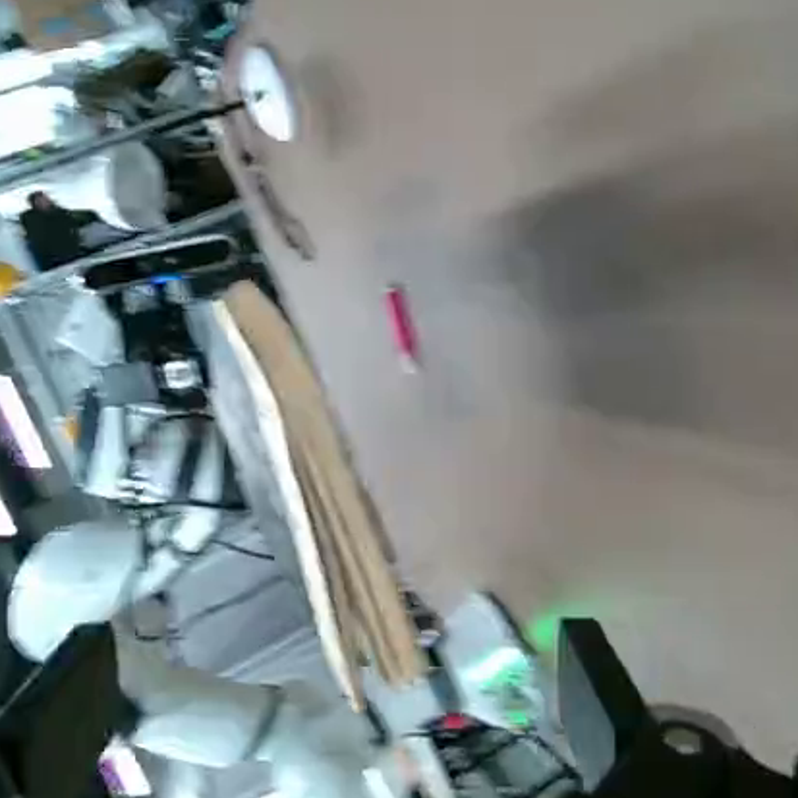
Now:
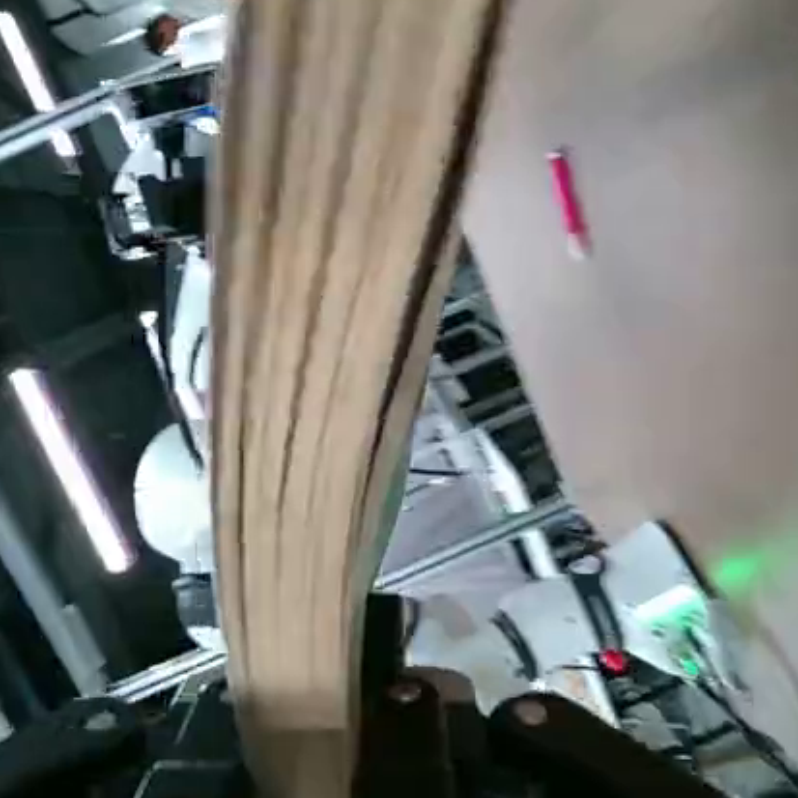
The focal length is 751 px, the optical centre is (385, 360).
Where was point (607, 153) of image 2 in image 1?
[436, 295]
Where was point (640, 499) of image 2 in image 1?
[467, 570]
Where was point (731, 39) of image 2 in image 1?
[529, 240]
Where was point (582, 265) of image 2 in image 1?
[414, 379]
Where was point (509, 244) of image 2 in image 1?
[344, 351]
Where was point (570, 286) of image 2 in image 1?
[403, 393]
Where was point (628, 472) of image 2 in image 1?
[457, 550]
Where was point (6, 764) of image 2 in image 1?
on the gripper
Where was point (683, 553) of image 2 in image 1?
[507, 618]
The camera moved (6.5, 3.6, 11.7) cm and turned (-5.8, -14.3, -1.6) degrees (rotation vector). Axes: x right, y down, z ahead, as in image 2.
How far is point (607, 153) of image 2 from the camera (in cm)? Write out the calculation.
Same point in image 1: (436, 295)
Lens distortion: small
Without the rotation = (436, 295) rotated by (5.8, 14.3, 1.6) degrees = (637, 216)
Shift in y = 216 - 153 = 63 px
Pixels from centre = 216 - 360 = -144 px
Depth = (focal length × move down - pixels from centre × move ahead) / shift = (751 × 3.6 - (-144) × 11.7) / 63 = (2703.6 - (-1684.8)) / 63 = 4388.4 / 63 = 69.7 cm
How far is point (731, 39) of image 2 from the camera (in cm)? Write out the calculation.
Same point in image 1: (529, 240)
Lens distortion: small
Without the rotation = (529, 240) rotated by (5.8, 14.3, 1.6) degrees = (749, 153)
Shift in y = 153 - 39 = 114 px
Pixels from centre = 153 - 360 = -207 px
Depth = (focal length × move down - pixels from centre × move ahead) / shift = (751 × 3.6 - (-207) × 11.7) / 114 = (2703.6 - (-2421.9)) / 114 = 5125.5 / 114 = 45.0 cm
